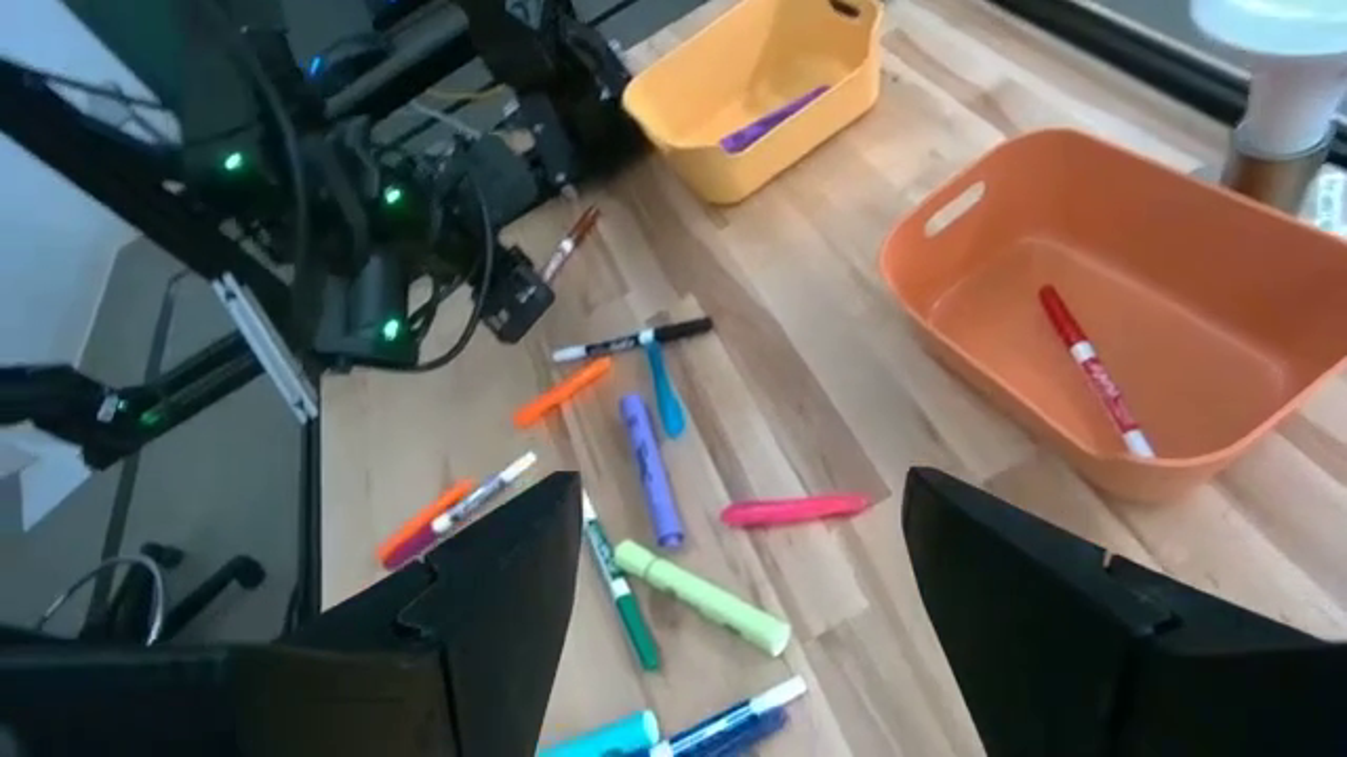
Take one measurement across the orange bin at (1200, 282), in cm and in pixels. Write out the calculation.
Real size ~ 20.5 cm
Opposite edges: (973, 166), (1282, 415)
Apparent size = sqrt((1282 - 973)**2 + (415 - 166)**2) = 397 px
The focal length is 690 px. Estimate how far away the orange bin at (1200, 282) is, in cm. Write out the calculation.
Depth = focal length * real size / apparent size = 690 * 20.5 / 397 = 35.6 cm
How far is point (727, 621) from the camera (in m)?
0.379
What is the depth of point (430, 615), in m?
0.063
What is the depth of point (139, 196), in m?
0.559
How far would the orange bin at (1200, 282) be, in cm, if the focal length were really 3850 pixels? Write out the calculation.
Depth = focal length * real size / apparent size = 3850 * 20.5 / 397 = 198.8 cm
